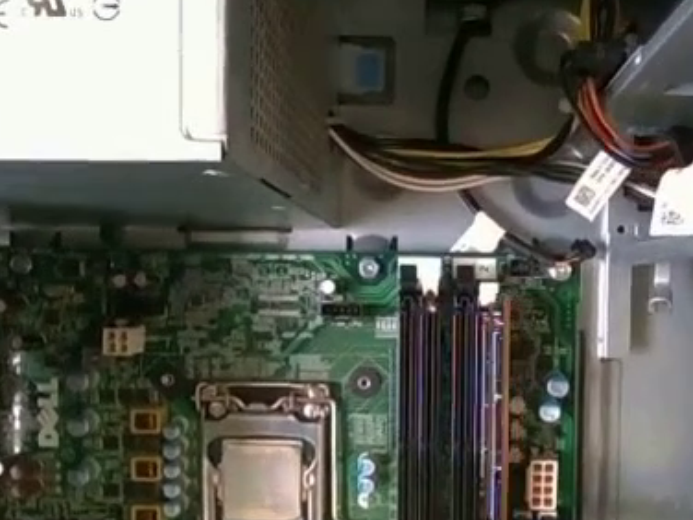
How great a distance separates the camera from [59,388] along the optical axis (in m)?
0.29

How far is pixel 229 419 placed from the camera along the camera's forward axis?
10.96 inches

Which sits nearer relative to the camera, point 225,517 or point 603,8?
point 603,8

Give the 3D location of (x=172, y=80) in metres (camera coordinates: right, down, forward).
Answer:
(-0.031, -0.032, 0.140)

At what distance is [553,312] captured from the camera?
0.27 metres

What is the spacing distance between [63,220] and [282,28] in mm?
136

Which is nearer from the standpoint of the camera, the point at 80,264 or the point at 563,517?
the point at 563,517

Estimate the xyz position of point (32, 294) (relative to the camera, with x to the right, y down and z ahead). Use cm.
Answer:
(-11.9, 1.4, 29.4)

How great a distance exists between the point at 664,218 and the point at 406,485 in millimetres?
145

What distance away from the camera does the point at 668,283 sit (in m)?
0.26

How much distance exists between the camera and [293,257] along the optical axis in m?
0.28

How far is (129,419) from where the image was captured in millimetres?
279

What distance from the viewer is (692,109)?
0.23 m

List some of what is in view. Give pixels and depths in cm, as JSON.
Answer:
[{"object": "motherboard", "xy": [268, 336], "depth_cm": 28.2}]

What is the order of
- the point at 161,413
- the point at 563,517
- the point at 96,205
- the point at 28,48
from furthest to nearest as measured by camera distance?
the point at 161,413 → the point at 563,517 → the point at 96,205 → the point at 28,48

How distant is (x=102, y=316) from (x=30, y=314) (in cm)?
2.8

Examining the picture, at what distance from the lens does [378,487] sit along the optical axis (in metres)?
0.27

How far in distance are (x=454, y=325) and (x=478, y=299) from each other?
0.57 inches
